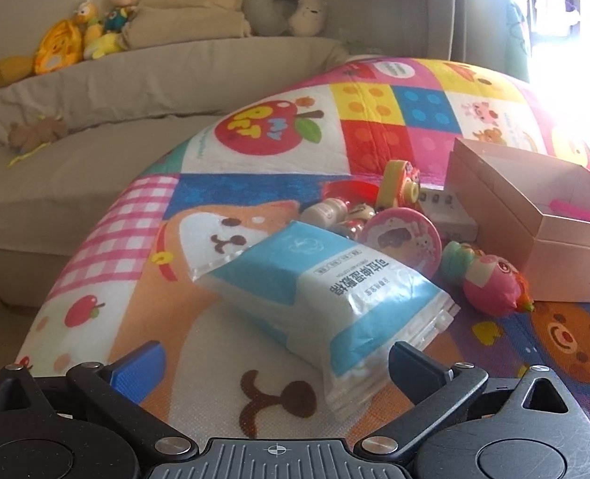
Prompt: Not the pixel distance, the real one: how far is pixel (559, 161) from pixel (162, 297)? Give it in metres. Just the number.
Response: 0.452

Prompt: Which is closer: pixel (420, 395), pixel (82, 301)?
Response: pixel (420, 395)

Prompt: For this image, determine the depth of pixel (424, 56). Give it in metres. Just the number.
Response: 0.845

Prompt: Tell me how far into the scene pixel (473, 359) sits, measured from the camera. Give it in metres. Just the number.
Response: 0.172

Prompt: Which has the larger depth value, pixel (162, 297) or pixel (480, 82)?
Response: pixel (480, 82)

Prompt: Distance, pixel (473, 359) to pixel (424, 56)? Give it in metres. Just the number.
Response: 0.929

